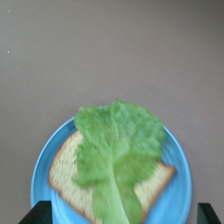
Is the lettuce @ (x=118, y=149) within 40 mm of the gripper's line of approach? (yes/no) Yes
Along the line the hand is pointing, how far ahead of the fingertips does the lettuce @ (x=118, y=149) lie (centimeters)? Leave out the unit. 12
